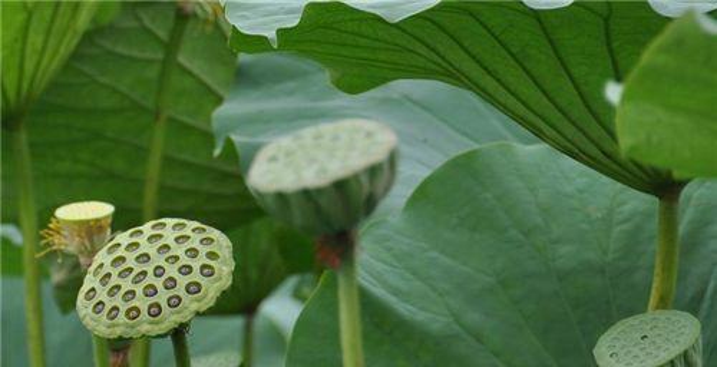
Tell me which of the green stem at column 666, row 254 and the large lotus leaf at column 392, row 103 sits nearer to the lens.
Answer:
the green stem
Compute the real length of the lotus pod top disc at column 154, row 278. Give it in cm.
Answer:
about 10.3 cm
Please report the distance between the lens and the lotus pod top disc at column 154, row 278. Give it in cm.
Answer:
about 146.3 cm
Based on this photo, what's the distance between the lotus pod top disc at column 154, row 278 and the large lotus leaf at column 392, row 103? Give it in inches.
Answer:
about 28.2 in
